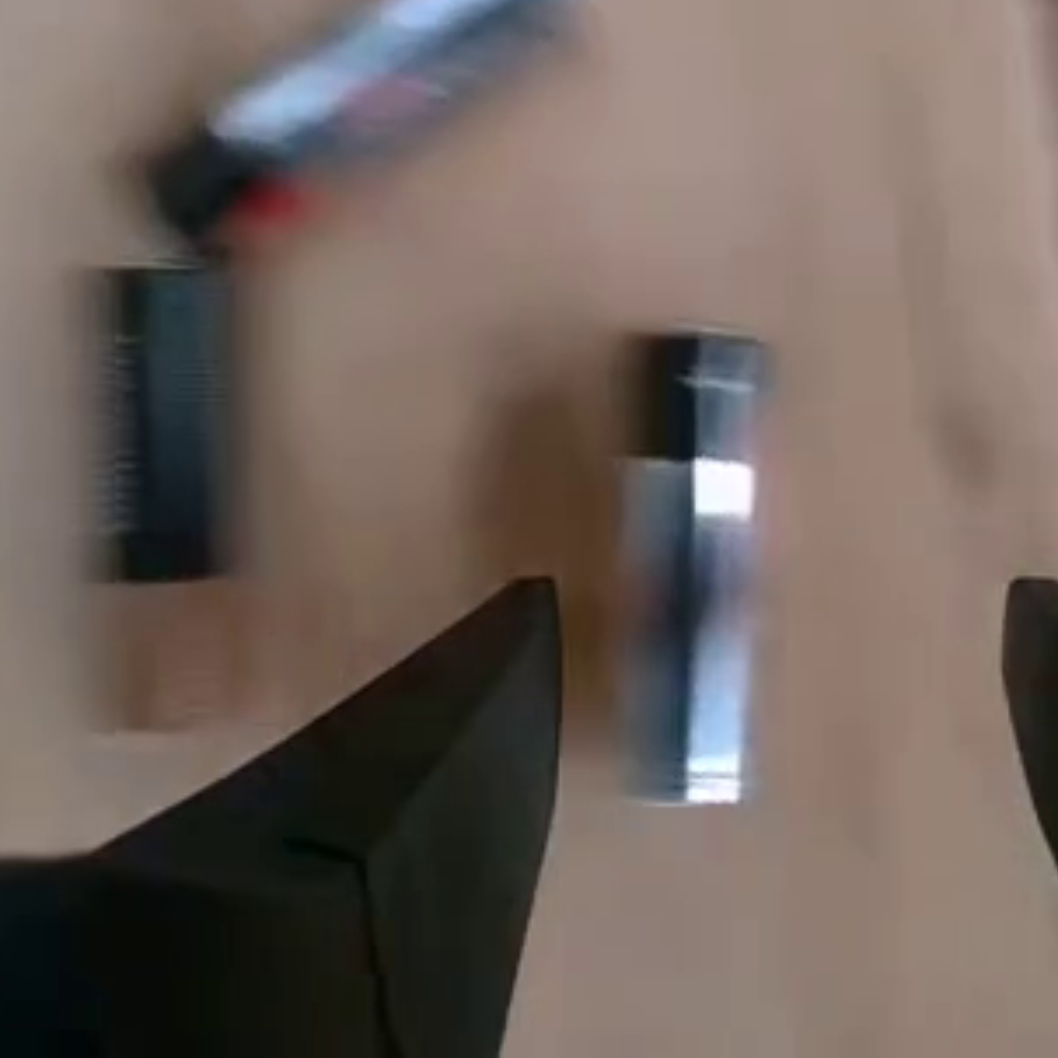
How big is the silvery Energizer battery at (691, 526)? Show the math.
True size ≈ 4.9 cm
Edge pixels: (684, 802), (697, 334)
Size in the image = √((697 − 684)² + (802 − 334)²) = 468 px
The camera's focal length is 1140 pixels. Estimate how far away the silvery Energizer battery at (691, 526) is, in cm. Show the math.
Distance = focal length × true size ÷ size in the image = 1140 × 4.9 ÷ 468 = 11.9 cm
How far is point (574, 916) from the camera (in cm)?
12.7
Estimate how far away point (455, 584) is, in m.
0.125
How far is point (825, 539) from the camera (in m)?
0.125
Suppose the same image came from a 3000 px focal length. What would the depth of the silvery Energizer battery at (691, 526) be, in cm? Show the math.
Distance = focal length × true size ÷ size in the image = 3000 × 4.9 ÷ 468 = 31.4 cm
